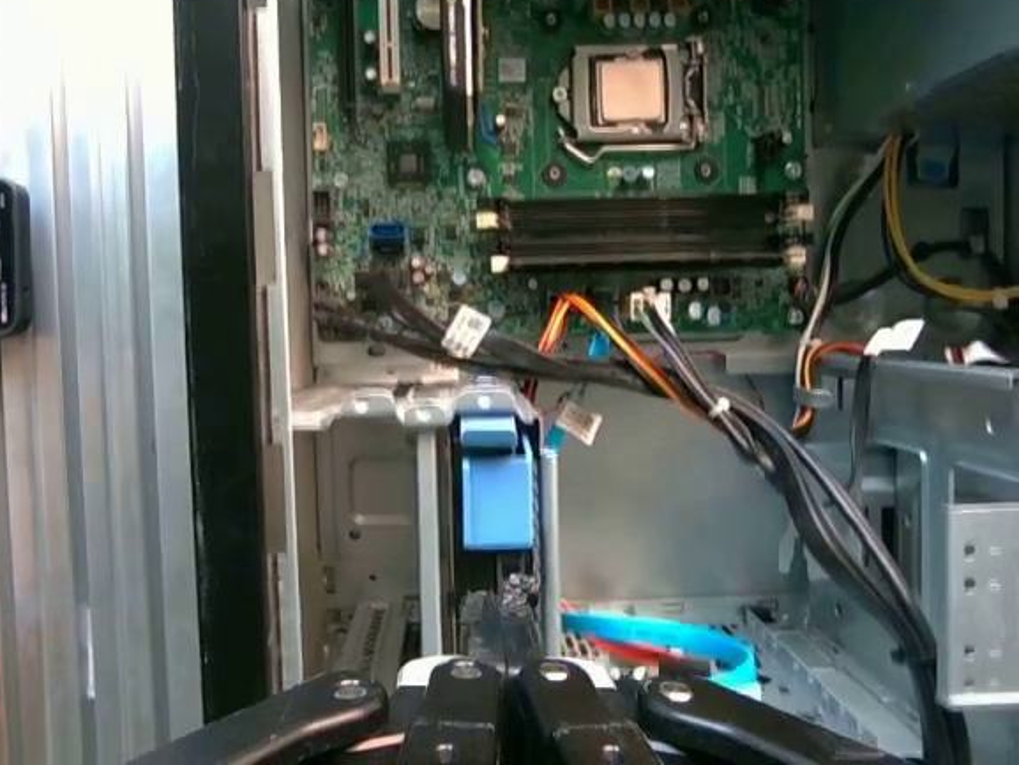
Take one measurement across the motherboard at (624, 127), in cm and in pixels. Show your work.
Physical size ≈ 24.2 cm
Opposite edges: (311, 127), (804, 127)
Size in pixels = 804 − 311 = 493 px
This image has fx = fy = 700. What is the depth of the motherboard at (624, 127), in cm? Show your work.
Depth = focal length × physical size / size in pixels = 700 × 24.2 / 493 = 34.4 cm
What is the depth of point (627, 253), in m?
0.330
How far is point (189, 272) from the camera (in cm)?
18.6
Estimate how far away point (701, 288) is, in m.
0.334
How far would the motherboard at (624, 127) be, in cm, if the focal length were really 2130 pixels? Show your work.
Depth = focal length × physical size / size in pixels = 2130 × 24.2 / 493 = 104.6 cm
